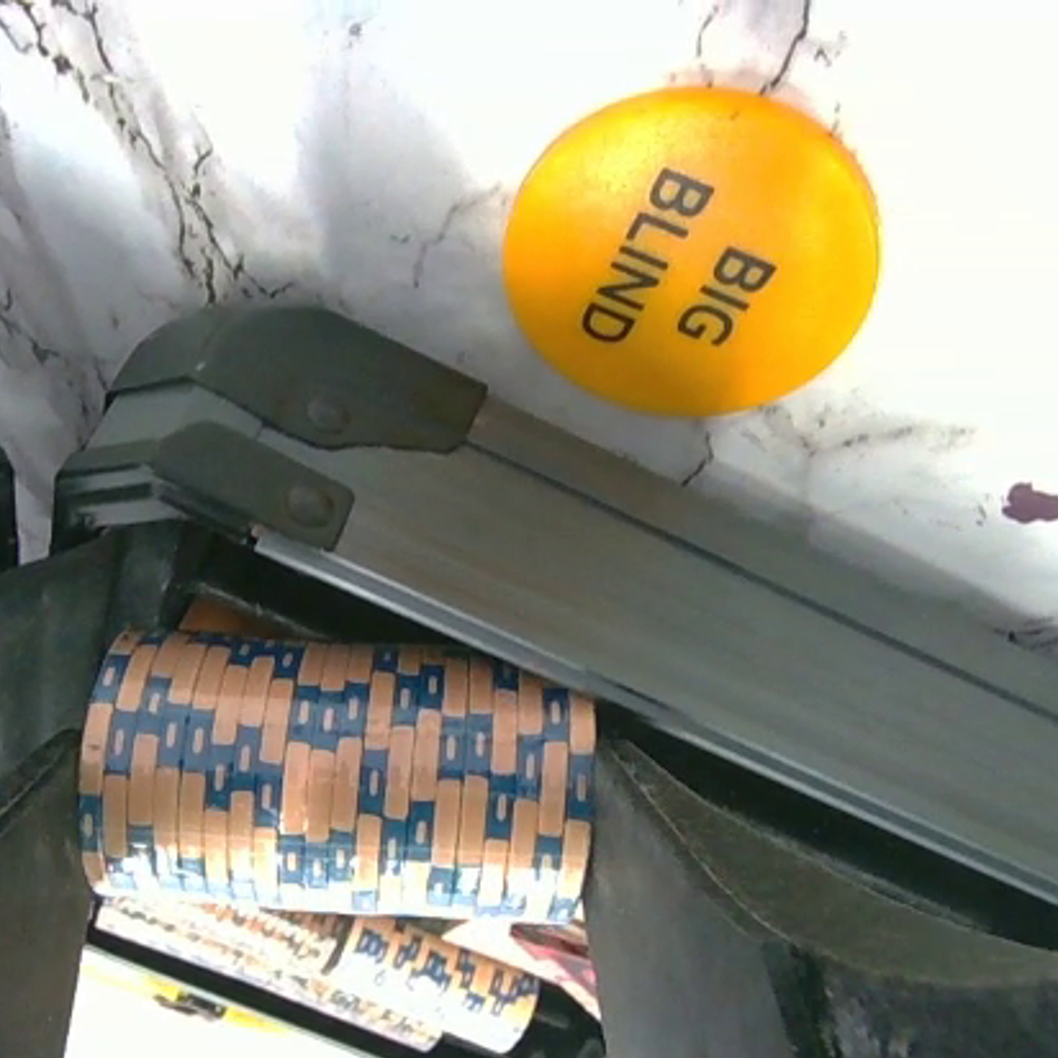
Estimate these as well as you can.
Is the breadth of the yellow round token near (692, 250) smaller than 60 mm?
yes
